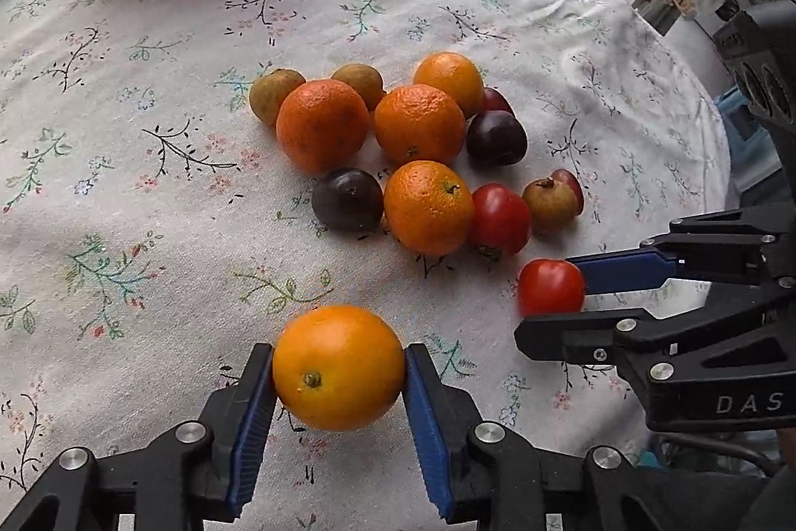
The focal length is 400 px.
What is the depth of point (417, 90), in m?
0.16
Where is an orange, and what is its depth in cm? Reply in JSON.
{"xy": [338, 364], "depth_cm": 10.1}
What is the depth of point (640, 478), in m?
0.06
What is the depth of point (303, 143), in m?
0.15
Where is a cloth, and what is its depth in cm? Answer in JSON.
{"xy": [124, 232], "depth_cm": 14.9}
